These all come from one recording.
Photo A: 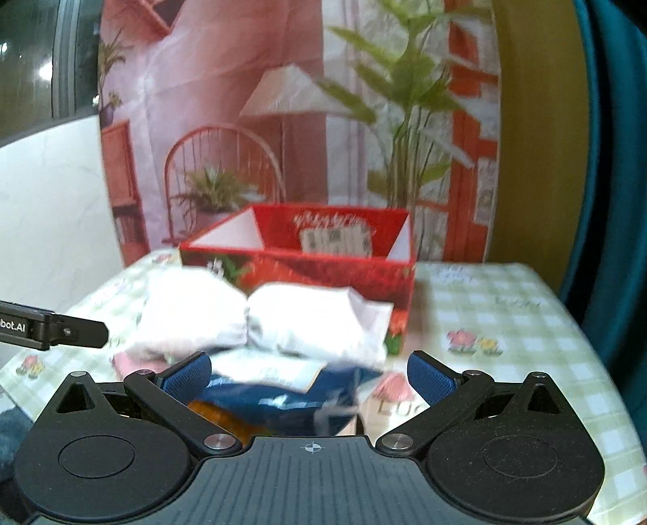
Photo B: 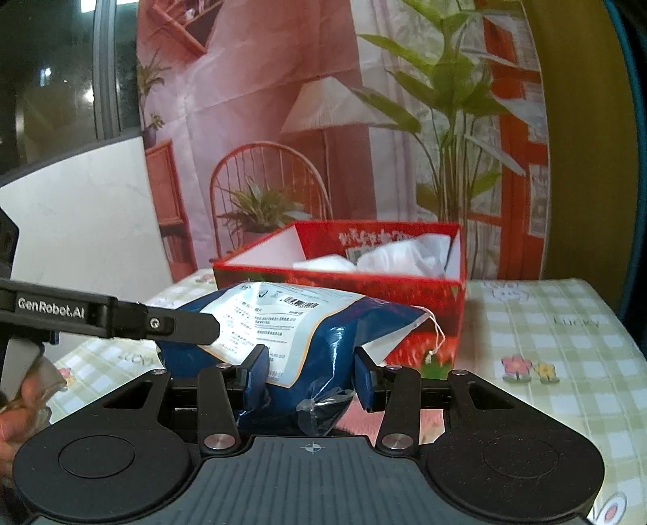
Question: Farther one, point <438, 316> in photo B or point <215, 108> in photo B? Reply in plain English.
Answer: Point <215, 108> in photo B sits farther back.

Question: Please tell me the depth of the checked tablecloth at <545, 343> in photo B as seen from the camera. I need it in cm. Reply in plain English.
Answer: It's 31.0 cm away.

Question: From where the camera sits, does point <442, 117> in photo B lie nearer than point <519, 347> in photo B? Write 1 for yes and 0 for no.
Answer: 0

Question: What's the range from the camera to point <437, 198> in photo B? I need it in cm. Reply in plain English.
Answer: About 57.3 cm.

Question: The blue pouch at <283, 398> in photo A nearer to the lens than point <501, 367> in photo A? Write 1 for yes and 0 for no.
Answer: 1

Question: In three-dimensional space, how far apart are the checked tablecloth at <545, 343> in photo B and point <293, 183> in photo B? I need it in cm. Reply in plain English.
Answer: Estimated: 63.8 cm.

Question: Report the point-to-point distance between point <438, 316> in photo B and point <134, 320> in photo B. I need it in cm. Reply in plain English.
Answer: ~24.9 cm

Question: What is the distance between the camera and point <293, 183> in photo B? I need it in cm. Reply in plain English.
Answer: Close to 72.3 cm.

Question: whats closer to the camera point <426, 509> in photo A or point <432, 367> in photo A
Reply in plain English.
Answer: I'd say point <426, 509> in photo A.

